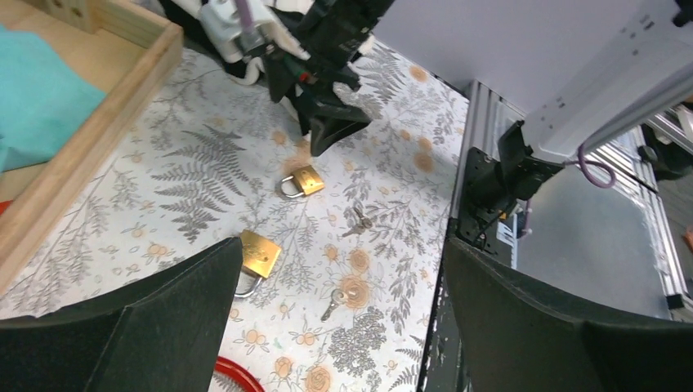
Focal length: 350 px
How far back from the lens is point 175,143? Round it. Use a full sentence.
Measured from the camera, point 175,143 is 16 inches away.
Range to point 498,349? Round it. Use a full sentence.
Point 498,349 lies at roughly 4 inches from the camera.
I'm checking: point 586,349 further than 1 inch from the camera?
Yep.
Ranking point 338,150 and point 554,21 by distance from the camera, which comes out farther? Use a full sentence.
From the camera's viewpoint, the farther of point 338,150 and point 554,21 is point 554,21.
Need depth of point 535,267 from the camera. Round it. Use a full sentence.
The z-distance from the camera to point 535,267 is 22 inches.
what is distance of point 272,349 to the camera
Round it. Use a full sentence.
From where the picture was taken, point 272,349 is about 14 inches away.
Q: distance between point 175,143 and point 272,349? Round it. Use a full sentence.
Between point 175,143 and point 272,349, the distance is 10 inches.
